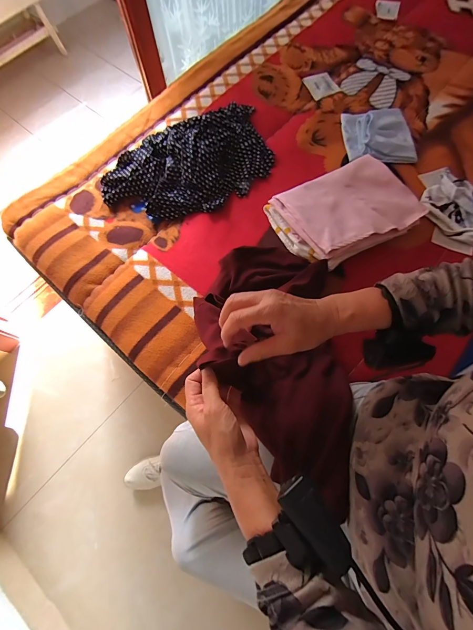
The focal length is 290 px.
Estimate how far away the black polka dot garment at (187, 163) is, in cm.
64.0
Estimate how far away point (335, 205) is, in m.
0.553
